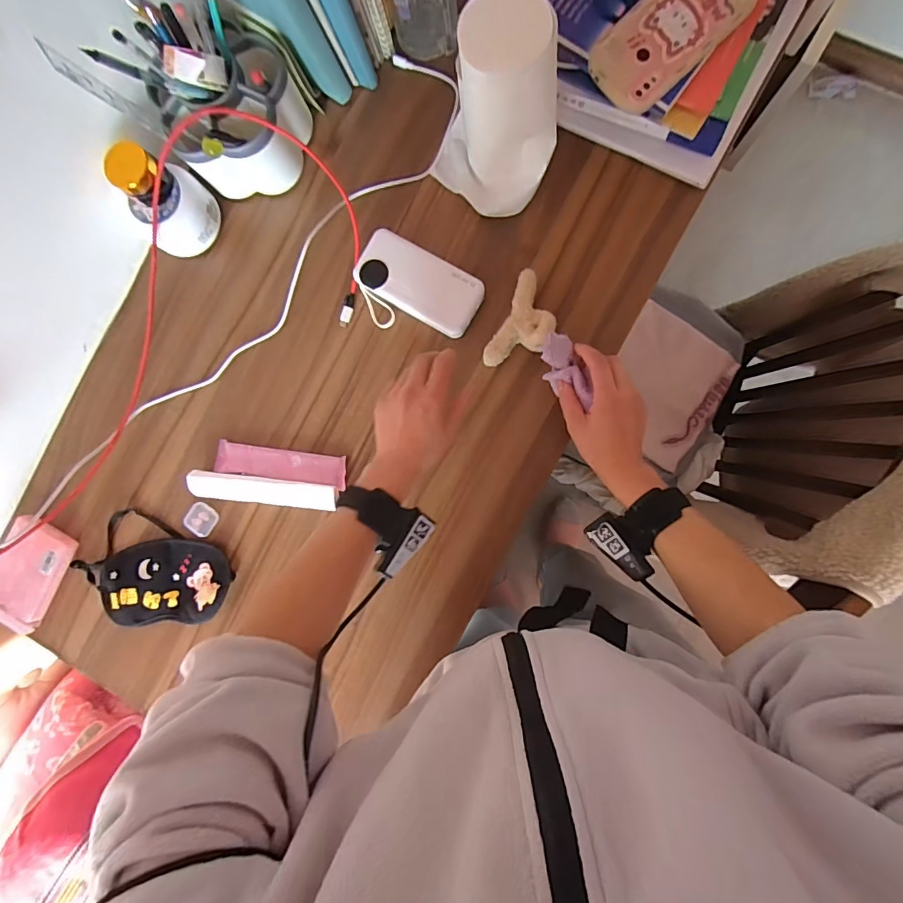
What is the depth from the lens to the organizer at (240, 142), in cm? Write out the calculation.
Edge pixels: (167, 91), (248, 198)
Physical span across the line of sight: about 14.7 cm
Span in pixels = sqrt((248 - 167)^2 + (198 - 91)^2) = 134 px
Focal length: about 460 px
Distance from the camera = focal length * physical span / span in pixels = 460 * 14.7 / 134 = 50.5 cm
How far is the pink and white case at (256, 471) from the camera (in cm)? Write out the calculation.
Edge pixels: (191, 471), (345, 487)
Physical span across the line of sight: about 18.7 cm
Span in pixels = sqrt((345 - 191)^2 + (487 - 471)^2) = 155 px
Distance from the camera = focal length * physical span / span in pixels = 460 * 18.7 / 155 = 55.5 cm
